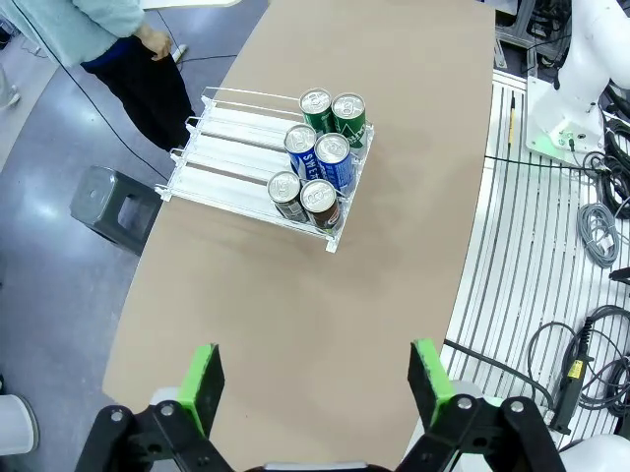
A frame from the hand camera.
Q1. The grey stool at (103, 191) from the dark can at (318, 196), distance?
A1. ~123.0 centimeters

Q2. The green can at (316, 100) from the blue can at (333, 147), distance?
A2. ~9.2 centimeters

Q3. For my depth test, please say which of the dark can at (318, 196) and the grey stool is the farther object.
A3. the grey stool

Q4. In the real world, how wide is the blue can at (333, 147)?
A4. ~4.5 centimeters

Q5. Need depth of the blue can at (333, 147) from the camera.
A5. ~50.5 centimeters

